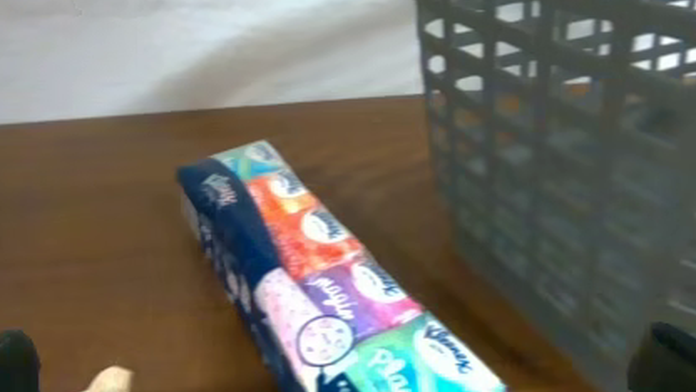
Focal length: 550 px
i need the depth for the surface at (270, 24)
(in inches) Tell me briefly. Somewhere near 22.5 inches.
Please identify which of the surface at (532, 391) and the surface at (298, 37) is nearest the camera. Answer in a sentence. The surface at (532, 391) is closest.
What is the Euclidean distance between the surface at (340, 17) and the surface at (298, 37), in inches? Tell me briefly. Somewhere around 2.0 inches.
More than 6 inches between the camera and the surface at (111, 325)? Yes.
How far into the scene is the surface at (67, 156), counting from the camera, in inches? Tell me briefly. 21.2 inches.
